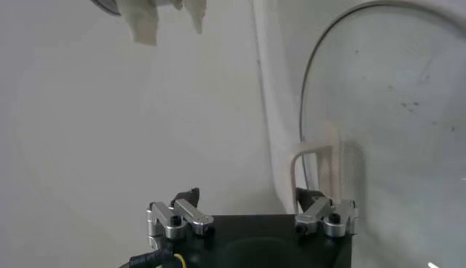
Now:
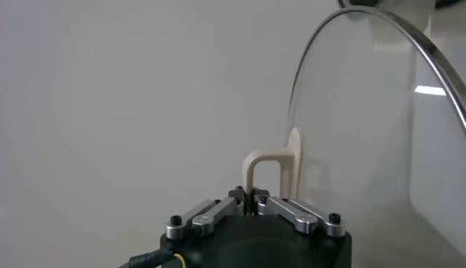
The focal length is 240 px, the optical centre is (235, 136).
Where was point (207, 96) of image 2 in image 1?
[64, 105]
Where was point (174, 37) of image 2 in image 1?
[16, 41]
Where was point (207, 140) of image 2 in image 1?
[70, 152]
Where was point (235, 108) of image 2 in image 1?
[97, 116]
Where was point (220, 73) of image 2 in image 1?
[76, 80]
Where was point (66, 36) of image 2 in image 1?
out of view
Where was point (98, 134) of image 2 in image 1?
out of view
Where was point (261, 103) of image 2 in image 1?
[123, 110]
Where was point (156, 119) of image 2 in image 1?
[6, 132]
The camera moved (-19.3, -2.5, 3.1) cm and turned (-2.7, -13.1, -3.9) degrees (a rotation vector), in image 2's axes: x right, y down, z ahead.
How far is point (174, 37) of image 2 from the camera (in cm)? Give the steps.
Same point in image 1: (16, 41)
Lens distortion: small
Corrected for the turn = (16, 41) rotated by (2.7, 13.1, 3.9) degrees = (103, 32)
Disparity in x = 103 − 174 = -71 px
Pixels from centre = 103 − 235 = -132 px
Depth = (focal length × move right − pixels from centre × move ahead) ÷ disparity = (240 × (-19.3) − (-132) × 3.1) ÷ (-71) = (-4632 − (-409.2)) ÷ (-71) = -4222.8 ÷ (-71) = 59.5 cm
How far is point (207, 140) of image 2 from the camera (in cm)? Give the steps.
Same point in image 1: (70, 152)
Lens distortion: small
Corrected for the turn = (70, 152) rotated by (2.7, 13.1, 3.9) degrees = (141, 131)
Disparity in x = 141 − 207 = -66 px
Pixels from centre = 141 − 235 = -94 px
Depth = (focal length × move right − pixels from centre × move ahead) ÷ disparity = (240 × (-19.3) − (-94) × 3.1) ÷ (-66) = (-4632 − (-291.4)) ÷ (-66) = -4340.6 ÷ (-66) = 65.8 cm
